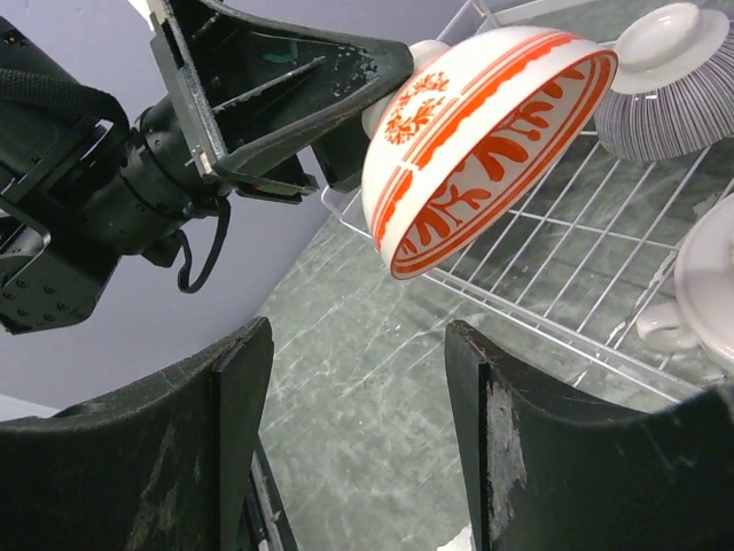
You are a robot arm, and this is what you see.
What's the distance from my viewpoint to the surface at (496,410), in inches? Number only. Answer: 3.5
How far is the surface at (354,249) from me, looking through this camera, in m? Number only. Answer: 0.620
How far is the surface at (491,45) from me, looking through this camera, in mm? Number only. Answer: 140
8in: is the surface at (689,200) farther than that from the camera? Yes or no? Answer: Yes.
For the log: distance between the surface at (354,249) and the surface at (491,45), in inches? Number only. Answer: 19.2
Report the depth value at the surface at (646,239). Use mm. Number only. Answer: 330
